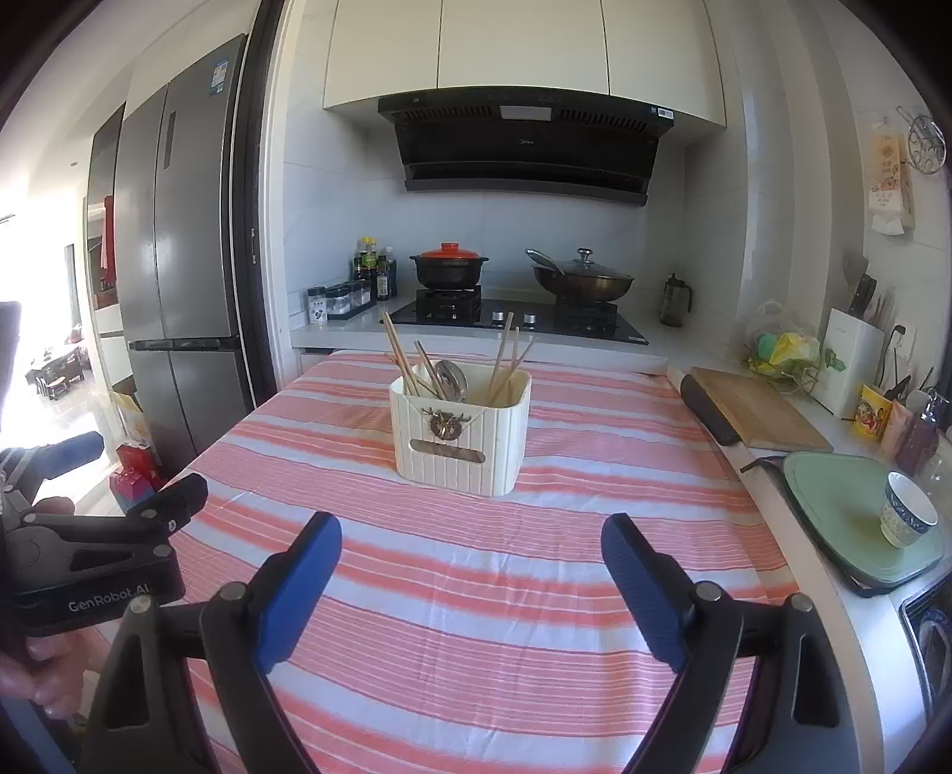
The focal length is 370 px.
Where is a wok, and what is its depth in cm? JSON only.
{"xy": [580, 280], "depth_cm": 93.4}
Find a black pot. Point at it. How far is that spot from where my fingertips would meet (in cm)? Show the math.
Where the fingertips would meet: pixel (473, 512), depth ≈ 12.9 cm
Black pot: pixel (434, 272), depth ≈ 106.0 cm
Forward = object depth − fingertip depth = 106.0 − 12.9 = 93.1 cm
Right of the fingertips ≈ -10.9 cm
Down from the fingertips ≈ -46.0 cm
Distance = √(forward² + right² + down²) = √(93.1² + (-10.9)² + (-46.0)²) = 104.4 cm
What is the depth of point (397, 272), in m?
1.393
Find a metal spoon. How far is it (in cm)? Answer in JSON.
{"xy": [451, 377], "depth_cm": 51.1}
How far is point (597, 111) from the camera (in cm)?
74.7
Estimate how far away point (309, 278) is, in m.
0.998
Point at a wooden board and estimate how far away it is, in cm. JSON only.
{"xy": [758, 412], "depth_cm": 50.5}
